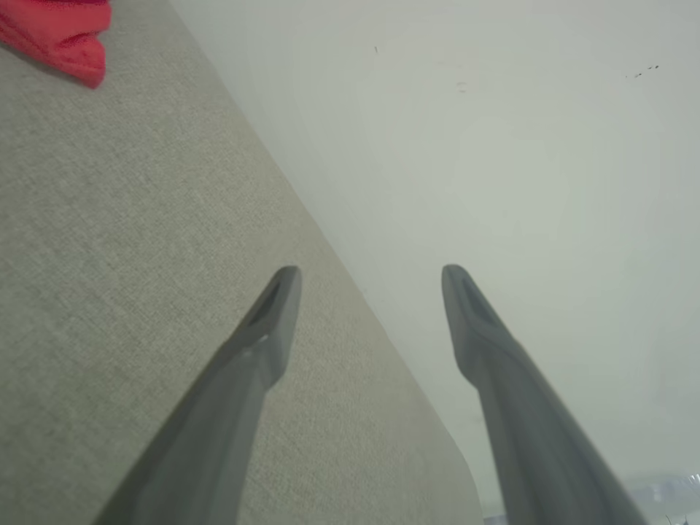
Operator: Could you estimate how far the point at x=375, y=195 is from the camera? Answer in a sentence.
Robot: The point at x=375, y=195 lies at roughly 610mm from the camera.
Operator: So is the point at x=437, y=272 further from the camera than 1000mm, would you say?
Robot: no
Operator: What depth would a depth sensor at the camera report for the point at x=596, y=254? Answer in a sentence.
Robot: The z-distance from the camera to the point at x=596, y=254 is 626mm.
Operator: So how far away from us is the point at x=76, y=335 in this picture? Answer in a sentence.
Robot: The camera's distance to the point at x=76, y=335 comes out to 162mm.
